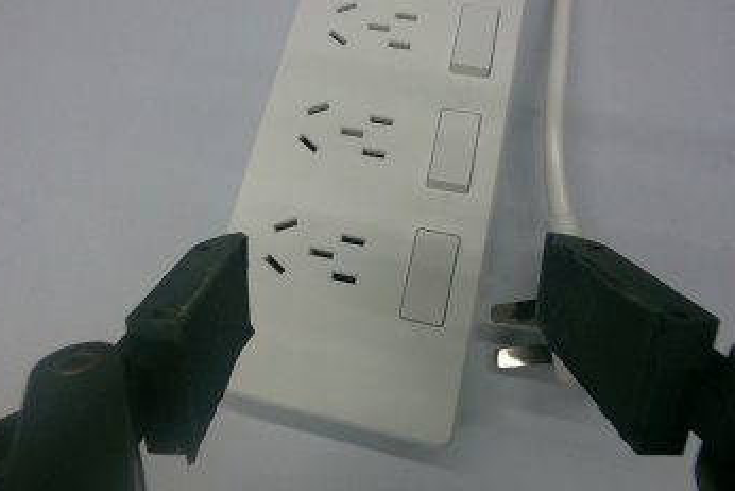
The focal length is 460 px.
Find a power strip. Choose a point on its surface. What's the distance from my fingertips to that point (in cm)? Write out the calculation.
Where the fingertips would meet: at (388, 262), depth ≈ 11.2 cm
Power strip: at (364, 209), depth ≈ 15.3 cm
Ahead = object depth − fingertip depth = 15.3 − 11.2 = 4.1 cm
Right of the fingertips ≈ -0.5 cm
Down from the fingertips ≈ -1.5 cm
Straight-line distance = √(ahead² + right² + down²) = √(4.1² + (-0.5)² + (-1.5)²) = 4.4 cm
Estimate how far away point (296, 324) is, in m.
0.146
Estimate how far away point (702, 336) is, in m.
0.067
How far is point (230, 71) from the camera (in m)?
0.202
